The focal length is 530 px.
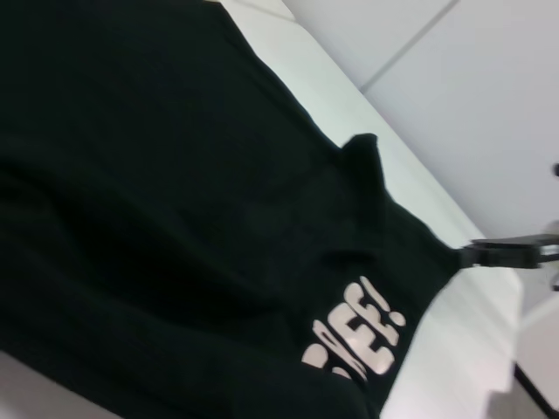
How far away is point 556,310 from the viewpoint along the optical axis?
0.834 m

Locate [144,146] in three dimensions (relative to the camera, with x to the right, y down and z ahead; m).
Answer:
(-0.085, -0.044, 0.353)

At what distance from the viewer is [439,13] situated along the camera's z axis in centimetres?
85.7

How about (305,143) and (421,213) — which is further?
(421,213)

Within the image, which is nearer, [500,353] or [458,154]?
[500,353]

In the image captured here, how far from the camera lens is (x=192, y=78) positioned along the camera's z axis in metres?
0.455

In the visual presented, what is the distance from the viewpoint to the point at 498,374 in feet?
1.698

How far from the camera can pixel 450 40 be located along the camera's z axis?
0.860 metres

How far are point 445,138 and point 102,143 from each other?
2.283ft

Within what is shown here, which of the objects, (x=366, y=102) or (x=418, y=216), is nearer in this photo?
(x=418, y=216)

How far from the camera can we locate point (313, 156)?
1.721 feet

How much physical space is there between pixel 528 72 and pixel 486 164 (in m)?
0.152

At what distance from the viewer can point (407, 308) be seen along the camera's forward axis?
1.533ft

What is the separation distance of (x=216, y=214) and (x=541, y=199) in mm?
684

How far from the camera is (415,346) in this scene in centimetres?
43.4

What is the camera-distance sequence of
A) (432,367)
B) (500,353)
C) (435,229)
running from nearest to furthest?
(432,367), (500,353), (435,229)

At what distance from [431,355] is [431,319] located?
0.189ft

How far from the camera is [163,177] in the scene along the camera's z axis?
34.6 cm

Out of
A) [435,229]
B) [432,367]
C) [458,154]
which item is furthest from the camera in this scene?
[458,154]

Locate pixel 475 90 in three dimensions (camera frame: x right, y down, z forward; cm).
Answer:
(32.4, -19.6, 86.1)

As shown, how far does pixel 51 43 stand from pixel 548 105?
74.0cm

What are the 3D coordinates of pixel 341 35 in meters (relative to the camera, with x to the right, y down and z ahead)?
(0.118, -0.307, 0.927)

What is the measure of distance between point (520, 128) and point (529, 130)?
0.046 feet
